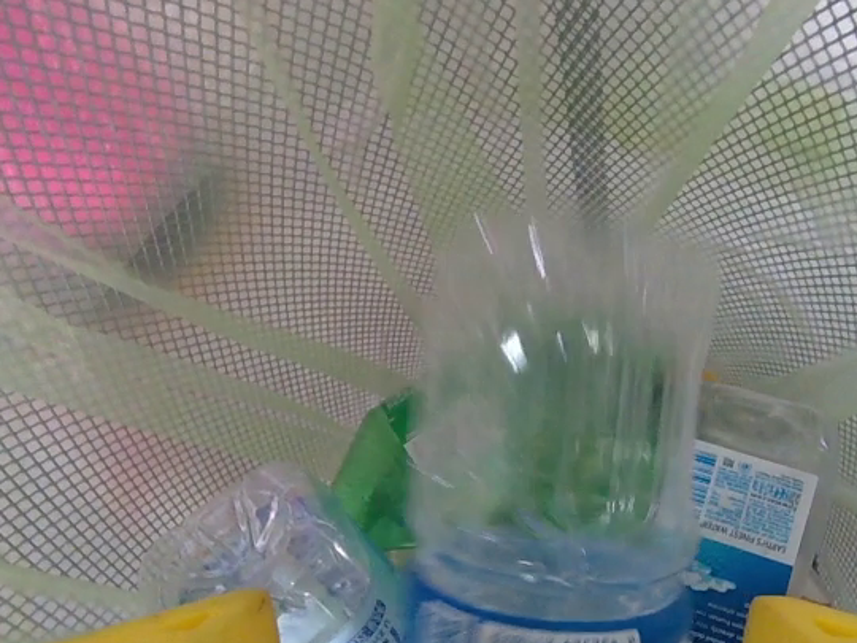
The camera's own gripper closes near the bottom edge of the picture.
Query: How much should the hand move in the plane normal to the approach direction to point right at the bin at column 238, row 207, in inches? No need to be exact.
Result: left 3 inches / up 2 inches
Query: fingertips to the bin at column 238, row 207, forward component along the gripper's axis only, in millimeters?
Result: approximately 104 millimeters
